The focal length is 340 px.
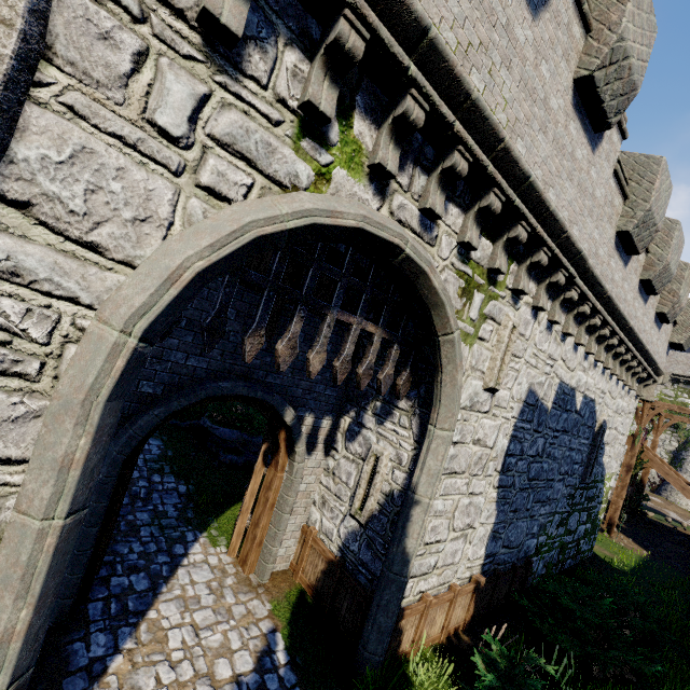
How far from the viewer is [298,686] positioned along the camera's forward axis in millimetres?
5219

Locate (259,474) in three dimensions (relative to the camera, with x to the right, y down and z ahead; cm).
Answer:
(-187, 284, 754)

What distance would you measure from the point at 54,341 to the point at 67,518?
1.37 m

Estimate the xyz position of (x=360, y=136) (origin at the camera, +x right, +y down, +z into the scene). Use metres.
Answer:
(0.18, -2.37, 3.92)

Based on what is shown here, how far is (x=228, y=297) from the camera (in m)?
3.93

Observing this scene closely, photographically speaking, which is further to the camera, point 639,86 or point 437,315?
point 639,86

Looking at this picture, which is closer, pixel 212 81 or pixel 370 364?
pixel 212 81

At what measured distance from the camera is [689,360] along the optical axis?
38.5m

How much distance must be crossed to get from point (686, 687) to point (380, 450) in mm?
8740

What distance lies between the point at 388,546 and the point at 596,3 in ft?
31.8

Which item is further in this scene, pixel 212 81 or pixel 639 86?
pixel 639 86

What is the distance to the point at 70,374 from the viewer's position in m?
2.60

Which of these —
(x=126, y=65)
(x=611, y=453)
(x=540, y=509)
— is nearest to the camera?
(x=126, y=65)

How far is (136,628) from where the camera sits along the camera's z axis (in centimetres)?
530

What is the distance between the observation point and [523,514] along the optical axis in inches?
361

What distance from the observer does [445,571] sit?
7027 mm

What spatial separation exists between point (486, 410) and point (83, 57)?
7.24m

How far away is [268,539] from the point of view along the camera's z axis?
23.5ft

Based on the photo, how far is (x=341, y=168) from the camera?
12.6 feet

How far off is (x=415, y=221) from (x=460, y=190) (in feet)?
3.62

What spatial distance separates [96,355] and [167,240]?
1.05m

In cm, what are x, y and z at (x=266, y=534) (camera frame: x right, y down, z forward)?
(-164, 397, 724)

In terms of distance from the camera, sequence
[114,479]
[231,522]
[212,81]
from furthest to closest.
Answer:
[231,522] → [114,479] → [212,81]
